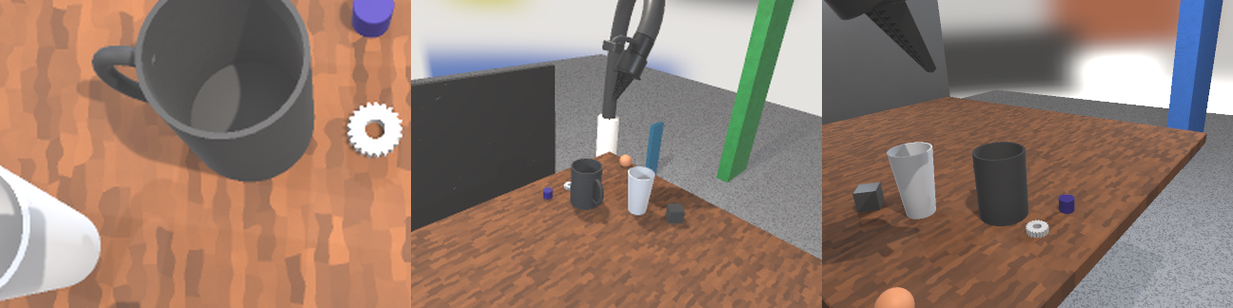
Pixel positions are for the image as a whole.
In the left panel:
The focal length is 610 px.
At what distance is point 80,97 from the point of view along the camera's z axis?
1.379 feet

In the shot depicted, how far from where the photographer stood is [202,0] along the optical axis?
317mm

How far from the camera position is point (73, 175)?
1.342 ft

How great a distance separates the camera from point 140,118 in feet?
1.343

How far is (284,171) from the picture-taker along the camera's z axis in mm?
382

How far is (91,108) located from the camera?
417 mm

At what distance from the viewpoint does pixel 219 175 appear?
1.283ft
